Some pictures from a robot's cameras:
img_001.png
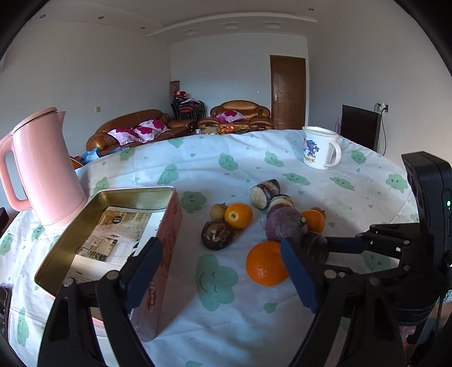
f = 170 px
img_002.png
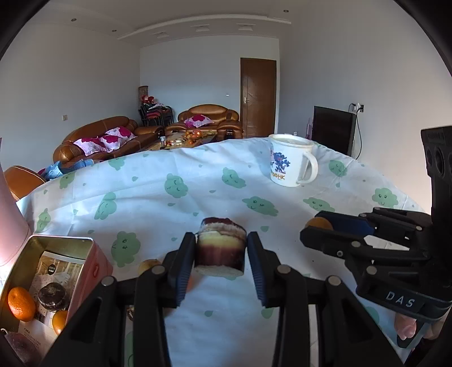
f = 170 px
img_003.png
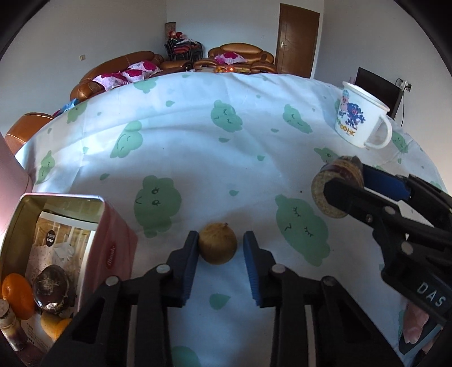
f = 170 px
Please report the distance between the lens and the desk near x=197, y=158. 0.184m.
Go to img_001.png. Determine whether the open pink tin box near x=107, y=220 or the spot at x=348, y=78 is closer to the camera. The open pink tin box near x=107, y=220.
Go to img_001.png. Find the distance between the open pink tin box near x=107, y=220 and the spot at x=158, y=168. 0.181m.
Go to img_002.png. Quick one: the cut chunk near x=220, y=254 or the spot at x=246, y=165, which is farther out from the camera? The spot at x=246, y=165.
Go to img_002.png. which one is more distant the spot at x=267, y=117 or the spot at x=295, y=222 The spot at x=267, y=117.
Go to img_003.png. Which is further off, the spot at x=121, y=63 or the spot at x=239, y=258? The spot at x=121, y=63.
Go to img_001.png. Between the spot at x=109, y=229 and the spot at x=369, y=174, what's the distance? 0.575m.
